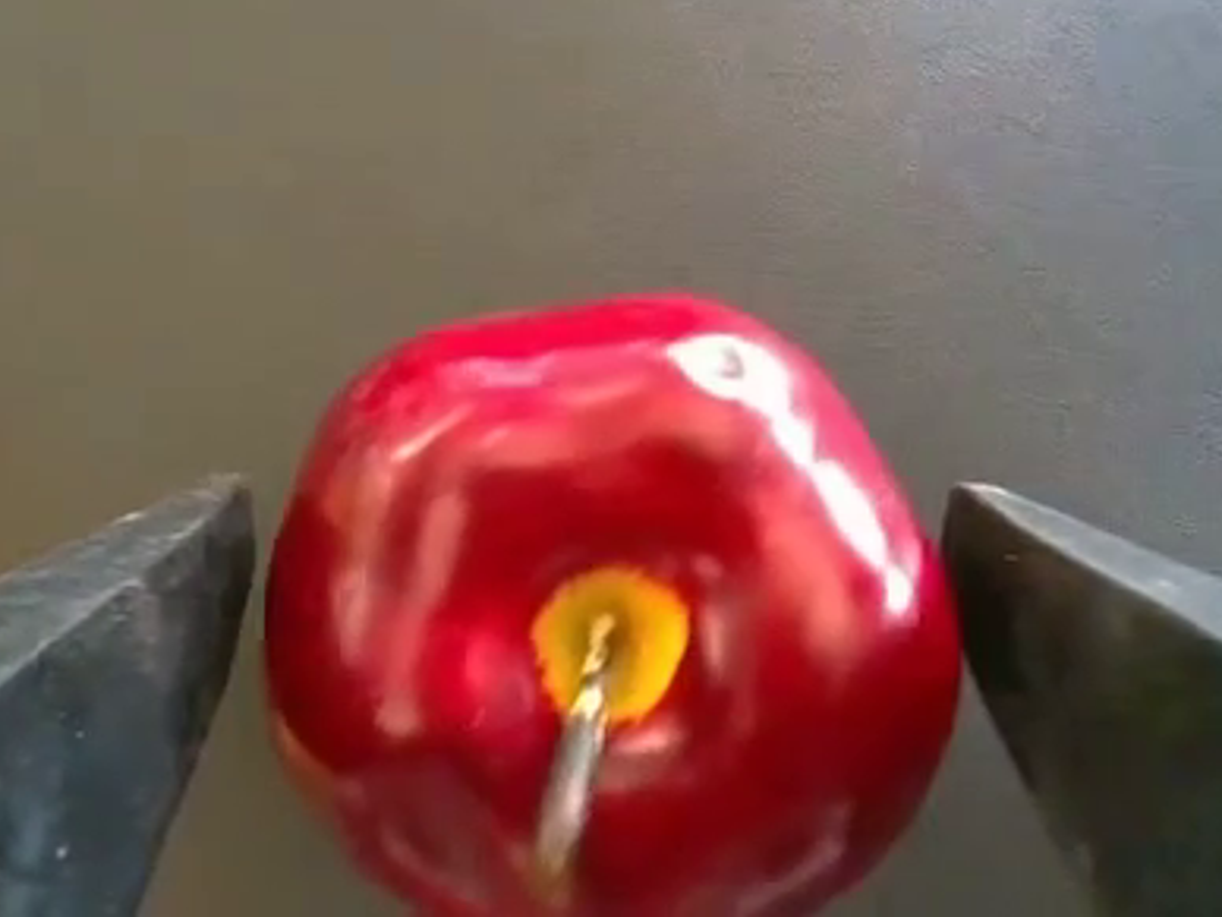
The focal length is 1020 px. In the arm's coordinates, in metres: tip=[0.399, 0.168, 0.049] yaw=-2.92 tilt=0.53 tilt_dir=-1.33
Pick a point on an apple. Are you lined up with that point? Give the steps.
Apple: at (609, 609)
Spot straight below the gripper: (594, 538)
Offset right in the image ≈ 0.001 m
Offset up in the image ≈ -0.006 m
Image right, in the arm's axes = (cos(yaw), sin(yaw)) = (cos(-2.92), sin(-2.92)) = (-0.976, -0.220)
Image up, in the arm's axes = (-sin(yaw), cos(yaw)) = (0.220, -0.976)
Move = offset right · image right + offset up · image up = 0.001 · (-0.976, -0.220) + (-0.006) · (0.220, -0.976) = (-0.002, 0.006) m
Target = tip + move = (0.399, 0.168) + (-0.002, 0.006) = (0.397, 0.174) m
Distance to move = √((-0.002)² + 0.006²) = 0.006 m
Lined up (within 0.02 m)? 0.006 < 0.02, so yes
